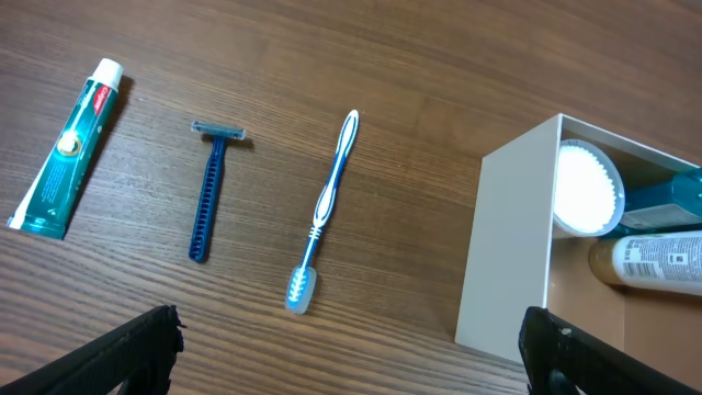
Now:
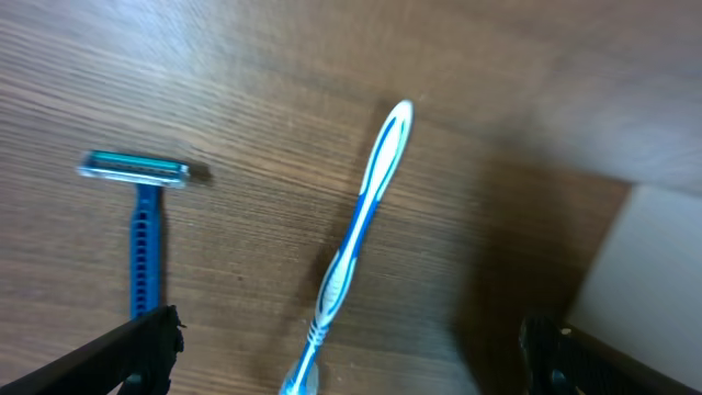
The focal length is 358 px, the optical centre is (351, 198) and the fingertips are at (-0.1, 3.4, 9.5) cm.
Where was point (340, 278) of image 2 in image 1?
[327, 199]
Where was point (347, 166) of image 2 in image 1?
[327, 143]
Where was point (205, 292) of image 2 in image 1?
[241, 216]
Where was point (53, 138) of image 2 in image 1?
[171, 122]
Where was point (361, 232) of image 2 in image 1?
[337, 173]
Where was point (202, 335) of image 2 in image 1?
[235, 247]
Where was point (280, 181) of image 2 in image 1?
[291, 149]
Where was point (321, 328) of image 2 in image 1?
[318, 228]
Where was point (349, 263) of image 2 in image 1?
[332, 192]
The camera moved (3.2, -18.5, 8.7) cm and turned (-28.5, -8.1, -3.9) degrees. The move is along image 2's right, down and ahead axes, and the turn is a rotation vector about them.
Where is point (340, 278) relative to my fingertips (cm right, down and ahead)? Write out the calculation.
Same point in image 1: (327, 199)
Lens distortion: small
With the camera's turn undone = (327, 199) rotated by (28.5, 8.1, 3.9) degrees = (386, 5)
Parallax in y = 5 − 278 = -273 px
Pixels from centre = 5 − 198 = -193 px
Depth = (focal length × move down − pixels from centre × move ahead) ÷ parallax = (358 × (-18.5) − (-193) × 8.7) ÷ (-273) = (-6623 − (-1679.1)) ÷ (-273) = -4943.9 ÷ (-273) = 18.1 cm
Right of the camera = (x − centre x) × depth ÷ focal length = (340 − 351) × 18.1 ÷ 358 = -0.6 cm
Down from the camera = (y − centre y) × depth ÷ focal length = (278 − 198) × 18.1 ÷ 358 = 4.0 cm
Offset = (right, down, depth) − fingertips = (-0.6, 4.0, 18.1) − (-0.1, 3.4, 9.5) = (-0.5, 0.6, 8.6) cm
Is that point where the fingertips would close? no
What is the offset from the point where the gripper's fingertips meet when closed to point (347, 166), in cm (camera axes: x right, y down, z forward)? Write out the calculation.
Same point in image 1: (327, 143)
Lens distortion: small
With the camera's turn undone = (327, 143) rotated by (28.5, 8.1, 3.9) degrees = (391, -75)
Parallax in y = -75 − 166 = -241 px
Pixels from centre = -75 − 198 = -273 px
Depth = (focal length × move down − pixels from centre × move ahead) ÷ parallax = (358 × (-18.5) − (-273) × 8.7) ÷ (-241) = (-6623 − (-2375.1)) ÷ (-241) = -4247.9 ÷ (-241) = 17.6 cm
Right of the camera = (x − centre x) × depth ÷ focal length = (347 − 351) × 17.6 ÷ 358 = -0.2 cm
Down from the camera = (y − centre y) × depth ÷ focal length = (166 − 198) × 17.6 ÷ 358 = -1.6 cm
Offset = (right, down, depth) − fingertips = (-0.2, -1.6, 17.6) − (-0.1, 3.4, 9.5) = (-0.1, -5.0, 8.1) cm
Is that point where the fingertips would close? no
